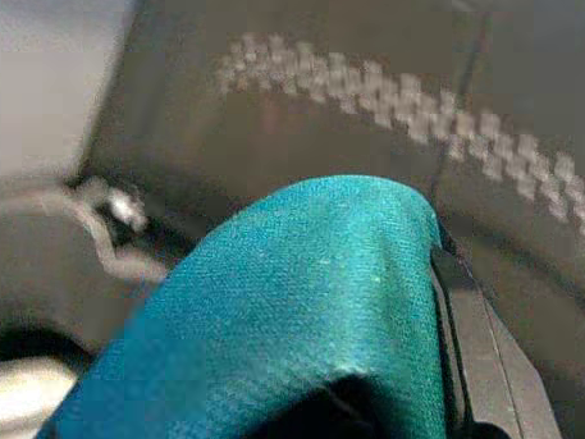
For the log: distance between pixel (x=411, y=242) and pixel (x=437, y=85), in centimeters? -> 20.7 centimeters
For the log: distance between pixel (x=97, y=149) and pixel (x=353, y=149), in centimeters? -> 20.3 centimeters
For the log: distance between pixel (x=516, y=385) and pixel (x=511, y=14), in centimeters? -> 23.2 centimeters
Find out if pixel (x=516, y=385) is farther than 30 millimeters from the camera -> yes
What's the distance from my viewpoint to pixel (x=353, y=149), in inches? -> 11.8 inches
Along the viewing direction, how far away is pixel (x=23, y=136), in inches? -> 21.1 inches
